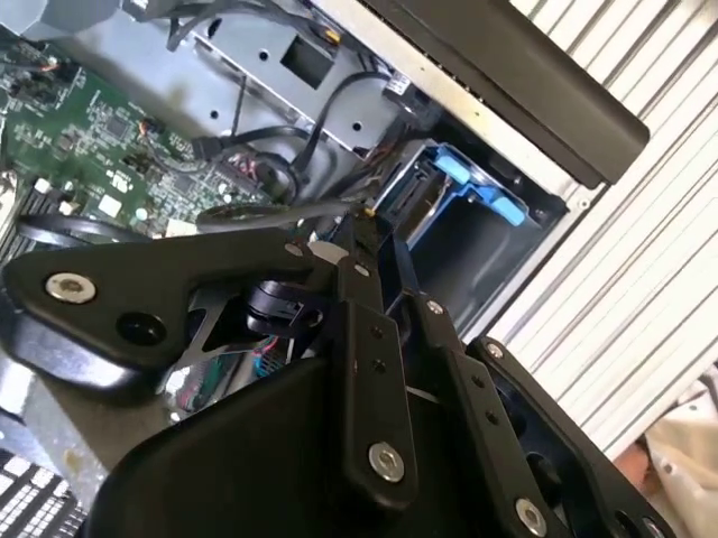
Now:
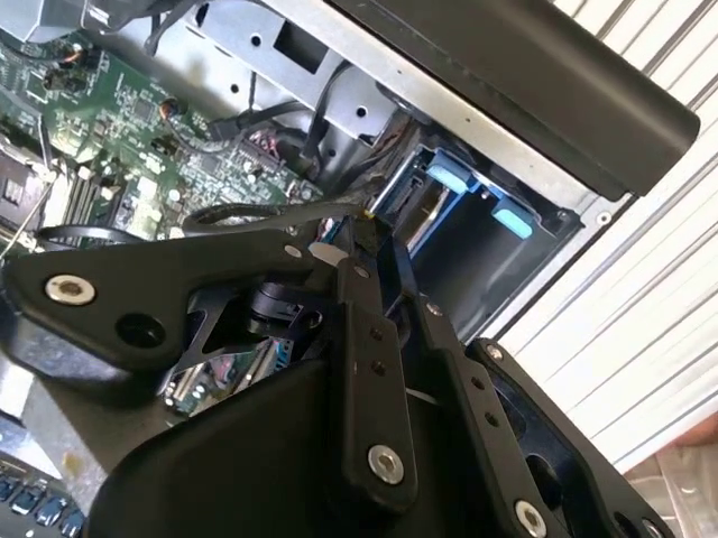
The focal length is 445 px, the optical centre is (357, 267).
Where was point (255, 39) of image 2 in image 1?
[262, 55]
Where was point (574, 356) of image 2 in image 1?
hidden
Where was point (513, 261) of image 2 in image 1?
[498, 257]
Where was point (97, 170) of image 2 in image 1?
[54, 186]
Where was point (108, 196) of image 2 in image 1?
[66, 212]
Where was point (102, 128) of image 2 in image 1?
[68, 143]
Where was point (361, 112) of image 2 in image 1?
[357, 127]
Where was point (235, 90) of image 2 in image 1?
[214, 116]
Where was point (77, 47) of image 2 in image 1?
[53, 61]
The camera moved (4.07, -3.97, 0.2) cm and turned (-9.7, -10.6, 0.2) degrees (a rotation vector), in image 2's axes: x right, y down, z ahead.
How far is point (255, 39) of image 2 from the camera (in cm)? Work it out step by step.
In image 1: (262, 55)
Lens distortion: small
With the camera's turn undone = (262, 55) rotated by (9.7, 10.6, -0.2) degrees = (340, -40)
Shift in x = 340 - 255 = 85 px
Pixels from centre = 340 - 357 = -17 px
Depth = (focal length * move right - pixels from centre * move ahead) / shift = (445 * 4.07 - (-17) * 0.2) / 85 = (1811.15 - (-3.4)) / 85 = 1814.55 / 85 = 21.3 cm
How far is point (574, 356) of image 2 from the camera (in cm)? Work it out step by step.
In image 1: hidden, so can't triangulate
Depth: about 38.1 cm
